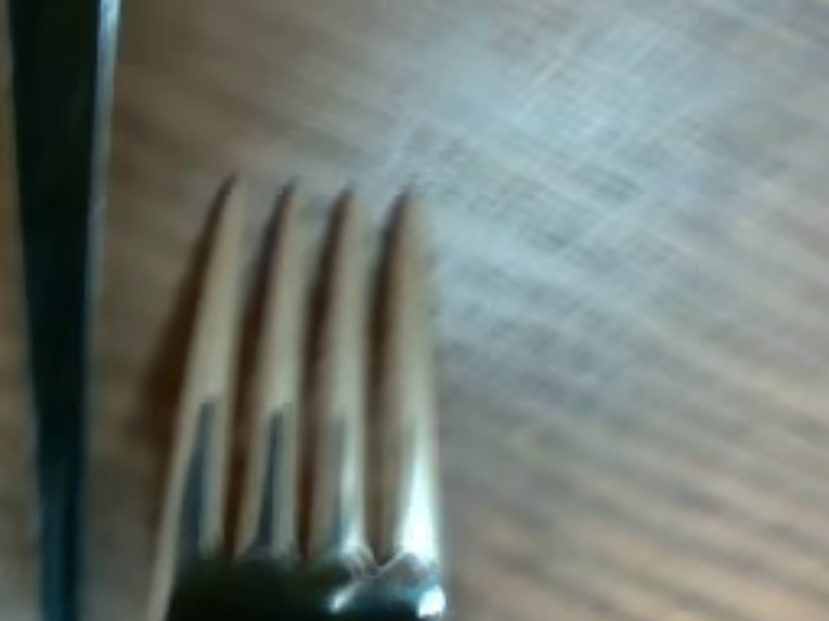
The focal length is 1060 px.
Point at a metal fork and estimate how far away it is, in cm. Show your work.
Position in the image: (300, 593)
Endpoints: (157, 563), (442, 578)
Size in pixels = √((442 - 157)² + (578 - 563)²) = 285 px
True size ≈ 3.0 cm
Distance from the camera = focal length · true size / size in pixels = 1060 · 3.0 / 285 = 11.2 cm
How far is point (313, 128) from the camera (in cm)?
10.1
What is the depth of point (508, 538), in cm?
11.3
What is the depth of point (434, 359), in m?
0.11
